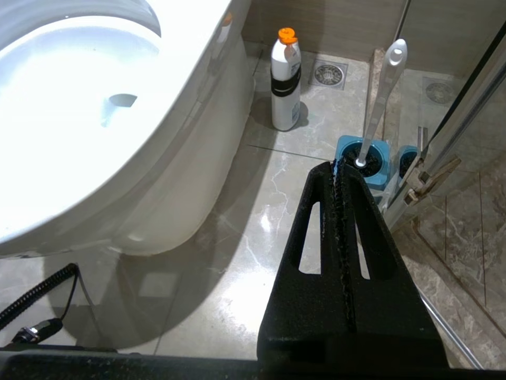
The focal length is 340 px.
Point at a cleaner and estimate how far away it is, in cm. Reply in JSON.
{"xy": [285, 79], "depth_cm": 69.9}
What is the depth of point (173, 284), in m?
0.683
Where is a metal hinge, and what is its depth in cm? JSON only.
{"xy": [427, 179], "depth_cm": 44.4}
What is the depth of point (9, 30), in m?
0.496
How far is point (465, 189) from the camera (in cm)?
76.7
